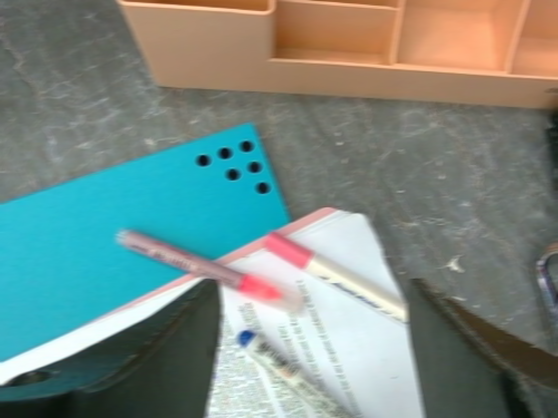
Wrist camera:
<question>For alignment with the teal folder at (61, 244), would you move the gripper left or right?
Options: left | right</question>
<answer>left</answer>
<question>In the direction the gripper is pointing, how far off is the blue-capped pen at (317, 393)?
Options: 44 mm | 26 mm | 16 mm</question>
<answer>26 mm</answer>
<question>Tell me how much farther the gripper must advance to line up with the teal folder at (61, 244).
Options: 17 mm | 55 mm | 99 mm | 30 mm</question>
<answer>99 mm</answer>
